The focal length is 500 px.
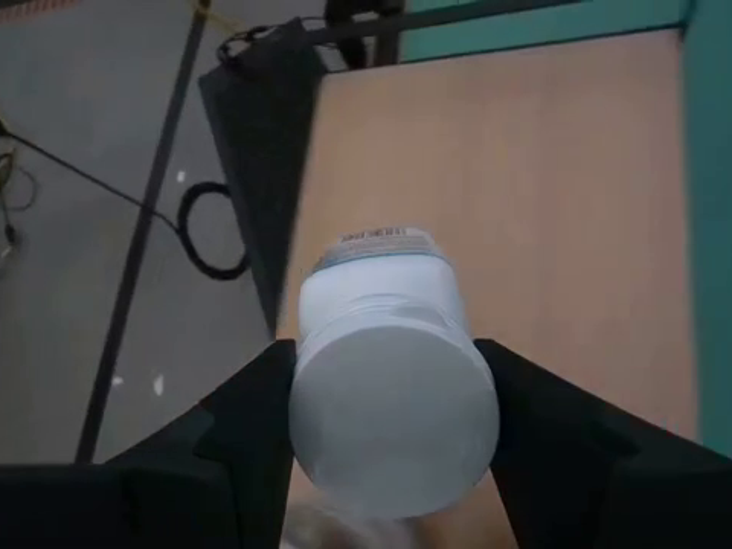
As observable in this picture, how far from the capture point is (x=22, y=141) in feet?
6.60

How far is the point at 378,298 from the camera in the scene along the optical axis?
9.7cm

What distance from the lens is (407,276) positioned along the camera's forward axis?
0.344 feet

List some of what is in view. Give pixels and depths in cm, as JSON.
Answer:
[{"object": "shelf board", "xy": [536, 229], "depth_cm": 25.3}]

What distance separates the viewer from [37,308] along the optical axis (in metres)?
1.83

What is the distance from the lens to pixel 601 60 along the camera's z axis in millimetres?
266

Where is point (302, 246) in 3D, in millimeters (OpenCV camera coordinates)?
(-38, -17, 293)

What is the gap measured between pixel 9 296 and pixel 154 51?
116.3 cm

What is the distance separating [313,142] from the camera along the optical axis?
0.31 meters

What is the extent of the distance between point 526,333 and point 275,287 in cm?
60.4

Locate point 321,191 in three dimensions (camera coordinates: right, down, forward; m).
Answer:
(-0.028, -0.051, 0.302)

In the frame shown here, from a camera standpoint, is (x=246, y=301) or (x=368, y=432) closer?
(x=368, y=432)

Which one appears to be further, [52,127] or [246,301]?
[52,127]

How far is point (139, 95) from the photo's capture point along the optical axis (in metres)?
1.94

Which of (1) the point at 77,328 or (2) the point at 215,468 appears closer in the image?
(2) the point at 215,468

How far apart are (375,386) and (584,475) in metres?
0.03

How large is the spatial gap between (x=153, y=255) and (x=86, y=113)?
2.669ft

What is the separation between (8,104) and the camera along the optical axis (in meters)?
2.27
